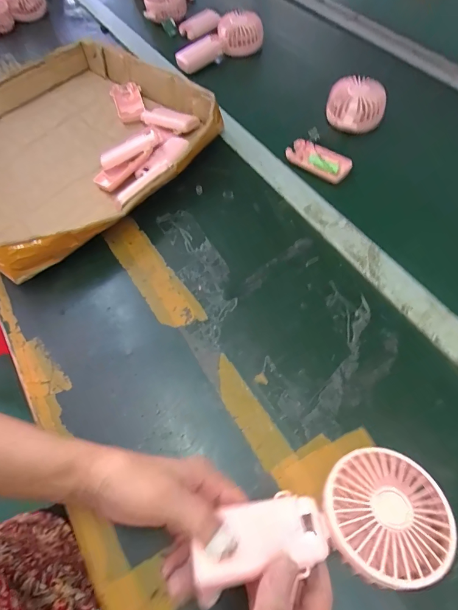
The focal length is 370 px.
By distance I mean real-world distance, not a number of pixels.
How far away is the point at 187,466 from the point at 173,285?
236 mm

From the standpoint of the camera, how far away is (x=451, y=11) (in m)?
1.022

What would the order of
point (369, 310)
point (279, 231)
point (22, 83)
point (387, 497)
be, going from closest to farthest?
point (387, 497), point (369, 310), point (279, 231), point (22, 83)

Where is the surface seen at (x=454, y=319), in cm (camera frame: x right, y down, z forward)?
(25.1, 1.6, 41.7)

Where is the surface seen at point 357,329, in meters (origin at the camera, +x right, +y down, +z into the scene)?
(0.145, 0.028, 0.423)

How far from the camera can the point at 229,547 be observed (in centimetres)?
23.9

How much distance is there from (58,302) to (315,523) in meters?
0.374

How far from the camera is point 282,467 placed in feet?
1.150

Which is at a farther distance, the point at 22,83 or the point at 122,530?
the point at 22,83

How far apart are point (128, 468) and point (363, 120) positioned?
0.591 metres

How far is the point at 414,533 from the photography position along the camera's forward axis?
0.252 meters

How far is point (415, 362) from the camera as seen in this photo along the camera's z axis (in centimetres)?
40.0

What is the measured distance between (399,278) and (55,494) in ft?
1.354

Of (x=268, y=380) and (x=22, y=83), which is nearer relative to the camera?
(x=268, y=380)

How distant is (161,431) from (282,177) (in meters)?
0.385

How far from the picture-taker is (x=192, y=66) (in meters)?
0.756

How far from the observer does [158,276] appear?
0.468 m

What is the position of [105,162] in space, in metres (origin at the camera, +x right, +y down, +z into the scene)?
(-0.185, -0.213, 0.559)

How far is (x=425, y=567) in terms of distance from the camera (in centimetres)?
24.2

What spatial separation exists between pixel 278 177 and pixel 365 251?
0.171 metres

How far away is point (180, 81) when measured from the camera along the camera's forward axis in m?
0.617

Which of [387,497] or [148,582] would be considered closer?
[387,497]

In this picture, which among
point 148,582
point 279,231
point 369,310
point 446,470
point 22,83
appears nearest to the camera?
point 148,582
